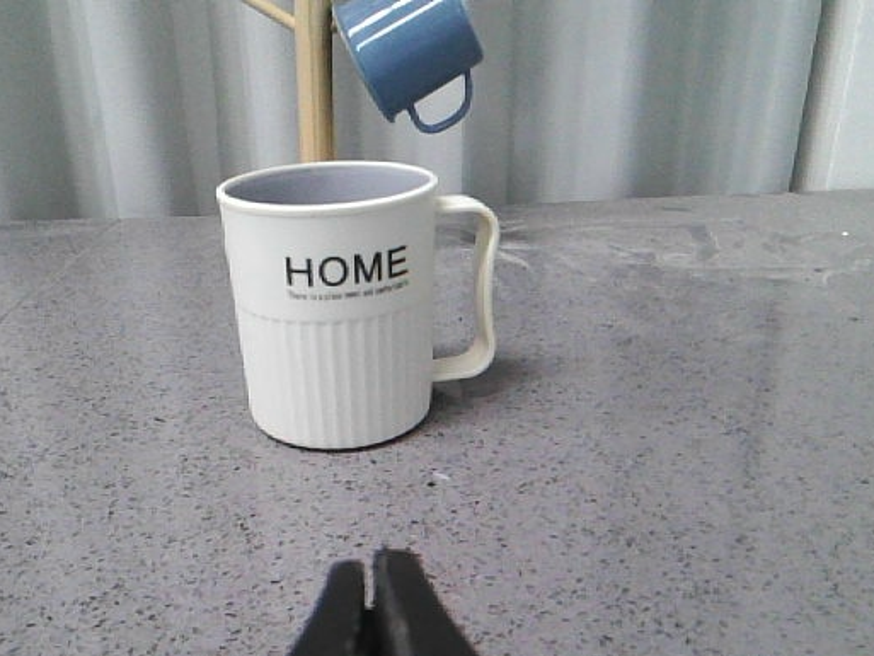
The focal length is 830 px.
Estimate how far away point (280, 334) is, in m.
0.29
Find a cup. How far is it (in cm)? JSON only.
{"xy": [327, 239], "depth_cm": 26.8}
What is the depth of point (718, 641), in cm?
21.8
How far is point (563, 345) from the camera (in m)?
0.40
